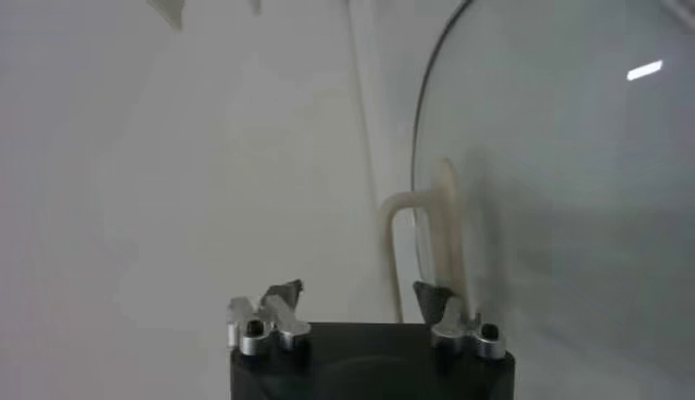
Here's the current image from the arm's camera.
I'd like the distance from the camera to the spot at pixel (106, 180). I need it in millimetres. Number only.

532

I'd like to know which is nearer the camera: the spot at pixel (144, 267) or the spot at pixel (561, 332).

spot at pixel (561, 332)

Work out how far the spot at pixel (144, 267) is from the spot at pixel (98, 75). I need it in millimetres. Number only.

298

Range to the spot at pixel (377, 299), in millimetres? Number only.

565

